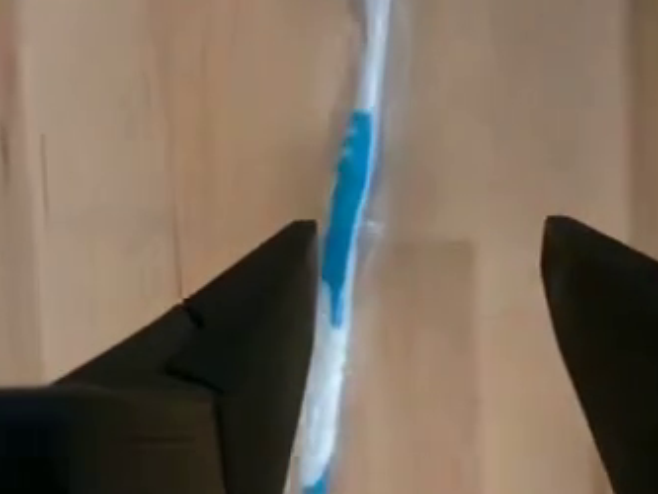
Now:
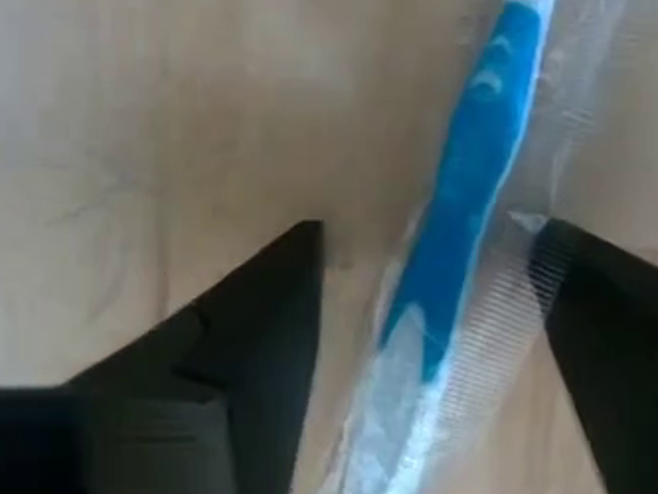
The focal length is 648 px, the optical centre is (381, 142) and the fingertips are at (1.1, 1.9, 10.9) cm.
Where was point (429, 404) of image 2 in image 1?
[339, 339]
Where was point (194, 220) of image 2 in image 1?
[196, 248]
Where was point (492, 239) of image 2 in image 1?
[361, 238]
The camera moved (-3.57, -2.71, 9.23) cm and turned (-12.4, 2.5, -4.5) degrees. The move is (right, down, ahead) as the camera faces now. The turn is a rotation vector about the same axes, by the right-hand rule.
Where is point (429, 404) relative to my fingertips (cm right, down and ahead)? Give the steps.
Same point in image 1: (339, 339)
Lens distortion: small
Without the rotation = (339, 339) rotated by (12.4, -2.5, 4.5) degrees = (303, 189)
Disparity in y = 189 − 404 = -215 px
Pixels from centre = 189 − 142 = 47 px
Depth = (focal length × move down − pixels from centre × move ahead) ÷ disparity = (648 × (-2.71) − 47 × 9.23) ÷ (-215) = (-1756.08 − 433.81) ÷ (-215) = -2189.89 ÷ (-215) = 10.2 cm
Right of the camera = (x − centre x) × depth ÷ focal length = (429 − 381) × 10.2 ÷ 648 = 0.8 cm
Down from the camera = (y − centre y) × depth ÷ focal length = (404 − 142) × 10.2 ÷ 648 = 4.1 cm
Offset = (right, down, depth) − fingertips = (0.8, 4.1, 10.2) − (1.1, 1.9, 10.9) = (-0.3, 2.2, -0.7) cm
Between the fingers? no
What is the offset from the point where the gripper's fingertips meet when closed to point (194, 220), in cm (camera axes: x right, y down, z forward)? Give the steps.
Same point in image 1: (196, 248)
Lens distortion: small
Without the rotation = (196, 248) rotated by (12.4, -2.5, 4.5) degrees = (165, 91)
Disparity in y = 91 − 220 = -129 px
Pixels from centre = 91 − 142 = -51 px
Depth = (focal length × move down − pixels from centre × move ahead) ÷ disparity = (648 × (-2.71) − (-51) × 9.23) ÷ (-129) = (-1756.08 − (-470.73)) ÷ (-129) = -1285.35 ÷ (-129) = 10.0 cm
Right of the camera = (x − centre x) × depth ÷ focal length = (194 − 381) × 10.0 ÷ 648 = -2.9 cm
Down from the camera = (y − centre y) × depth ÷ focal length = (220 − 142) × 10.0 ÷ 648 = 1.2 cm
Offset = (right, down, depth) − fingertips = (-2.9, 1.2, 10.0) − (1.1, 1.9, 10.9) = (-4.0, -0.7, -0.9) cm
Between the fingers? maybe
